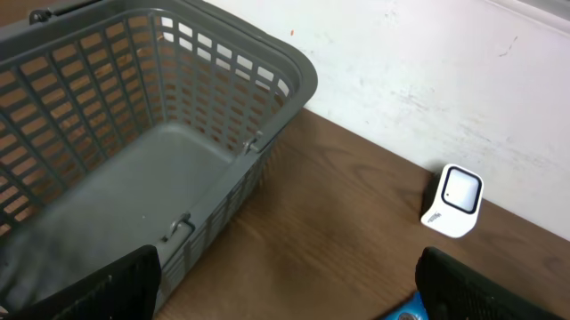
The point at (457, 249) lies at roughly 0.57 m from the camera.
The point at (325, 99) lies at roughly 0.69 m from the camera.
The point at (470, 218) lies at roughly 0.55 m from the camera.
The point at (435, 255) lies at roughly 0.09 m from the camera.
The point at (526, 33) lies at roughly 0.44 m from the camera.
